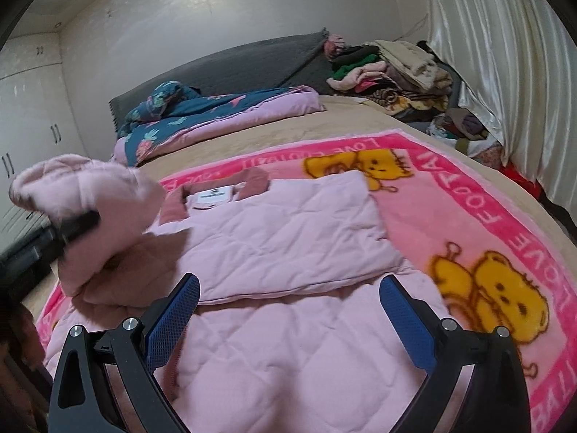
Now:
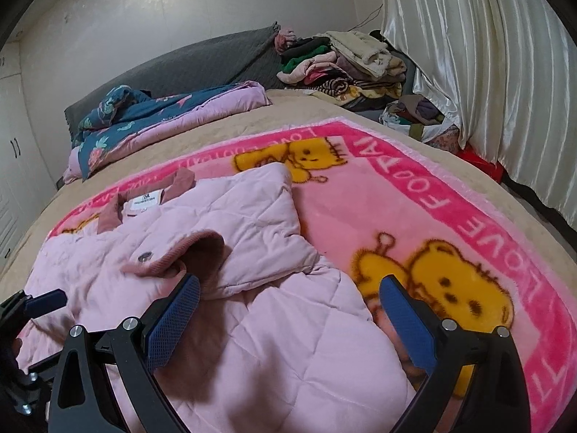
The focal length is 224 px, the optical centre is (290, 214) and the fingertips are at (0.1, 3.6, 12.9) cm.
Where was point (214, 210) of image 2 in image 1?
[307, 212]
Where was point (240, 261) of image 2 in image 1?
[342, 259]
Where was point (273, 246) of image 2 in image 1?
[369, 248]
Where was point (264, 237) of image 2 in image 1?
[359, 239]
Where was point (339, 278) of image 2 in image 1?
[423, 278]
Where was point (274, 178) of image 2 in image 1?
[360, 185]
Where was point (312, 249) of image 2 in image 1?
[399, 252]
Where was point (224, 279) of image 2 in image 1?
[326, 275]
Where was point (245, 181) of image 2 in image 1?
[331, 186]
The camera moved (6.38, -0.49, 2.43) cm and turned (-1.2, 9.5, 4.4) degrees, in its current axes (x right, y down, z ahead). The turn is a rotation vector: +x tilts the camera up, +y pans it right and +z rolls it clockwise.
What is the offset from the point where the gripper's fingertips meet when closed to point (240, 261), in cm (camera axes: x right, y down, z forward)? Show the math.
Match in image 1: (342, 259)
Lens distortion: small
Without the rotation = (342, 259) rotated by (1.2, -9.5, -4.4) degrees = (307, 250)
Parallax in x = 307 - 240 = 67 px
Pixels from centre = 307 - 290 = 17 px
Depth = (focal length * move right - pixels from centre * move ahead) / parallax = (224 * 6.38 - 17 * 2.43) / 67 = (1429.12 - 41.31) / 67 = 1387.81 / 67 = 20.7 cm
Right of the camera = (x - centre x) * depth / focal length = (240 - 290) * 20.7 / 224 = -4.6 cm
Down from the camera = (y - centre y) * depth / focal length = (261 - 214) * 20.7 / 224 = 4.3 cm
From the fingertips = (right, down, depth) - fingertips = (-4.6, 4.3, 20.7) - (0.1, 3.6, 12.9) = (-4.7, 0.7, 7.8) cm
If I closed now, would that point be between the fingertips? no
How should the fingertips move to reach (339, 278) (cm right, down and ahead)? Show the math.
Match in image 1: (423, 278)
Lens distortion: too large to triangulate
Estimated depth ~ 19.2 cm
Right of the camera ~ 4.4 cm
Down from the camera ~ 5.8 cm
From the fingertips = (right, down, depth) - fingertips = (4.4, 5.8, 19.2) - (0.1, 3.6, 12.9) = (4.3, 2.2, 6.3) cm
If I closed now, would that point be between the fingertips? no
